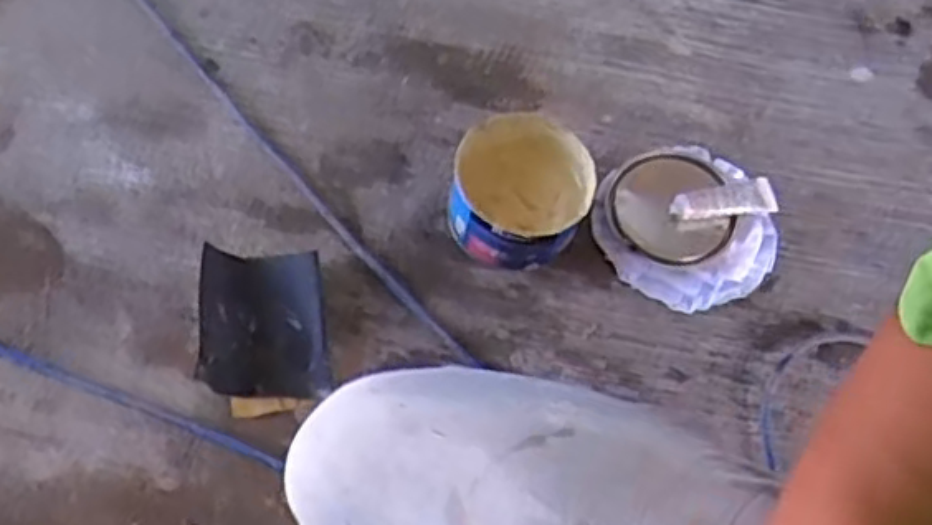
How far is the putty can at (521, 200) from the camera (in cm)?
93.5
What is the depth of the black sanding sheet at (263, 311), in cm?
84.5
